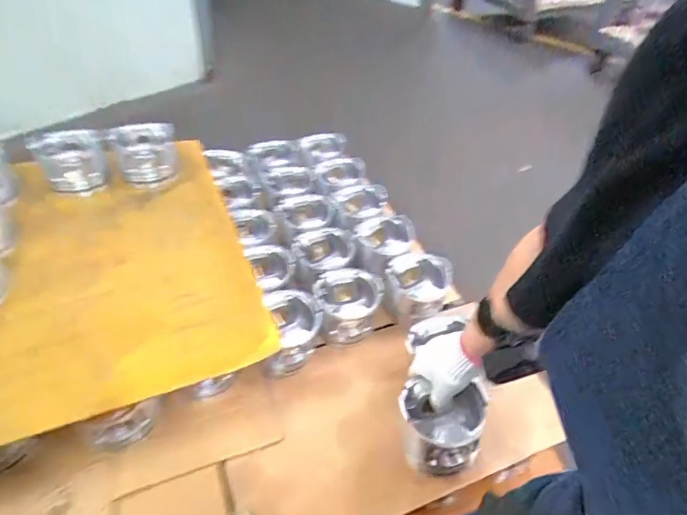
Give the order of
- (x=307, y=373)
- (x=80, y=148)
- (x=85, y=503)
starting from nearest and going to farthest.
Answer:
(x=85, y=503) < (x=307, y=373) < (x=80, y=148)

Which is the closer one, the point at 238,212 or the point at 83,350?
the point at 83,350

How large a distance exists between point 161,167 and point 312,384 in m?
0.512

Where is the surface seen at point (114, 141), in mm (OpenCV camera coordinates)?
(-426, -217, 858)

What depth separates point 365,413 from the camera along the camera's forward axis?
2.384ft

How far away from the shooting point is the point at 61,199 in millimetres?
853

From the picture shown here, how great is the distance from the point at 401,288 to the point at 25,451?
60.1cm

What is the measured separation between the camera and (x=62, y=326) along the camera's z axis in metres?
0.668

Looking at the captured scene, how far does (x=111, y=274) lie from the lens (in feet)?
2.451

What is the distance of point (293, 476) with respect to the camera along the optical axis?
64.9cm

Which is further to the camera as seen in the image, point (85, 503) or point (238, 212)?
point (238, 212)

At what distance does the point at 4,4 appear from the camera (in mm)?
916

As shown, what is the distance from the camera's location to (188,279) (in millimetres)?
754

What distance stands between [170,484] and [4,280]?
0.381m

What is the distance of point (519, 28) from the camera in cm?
233.1

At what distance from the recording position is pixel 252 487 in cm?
62.6

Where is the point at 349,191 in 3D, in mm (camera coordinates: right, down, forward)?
(13, -146, 1009)

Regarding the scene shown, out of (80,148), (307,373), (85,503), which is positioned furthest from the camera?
(80,148)

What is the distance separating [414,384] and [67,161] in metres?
0.737

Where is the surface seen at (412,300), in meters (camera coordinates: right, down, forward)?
(0.122, 0.075, 0.815)

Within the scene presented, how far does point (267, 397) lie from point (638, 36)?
2453 millimetres

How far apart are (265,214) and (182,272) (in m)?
0.230

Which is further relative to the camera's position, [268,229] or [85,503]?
[268,229]
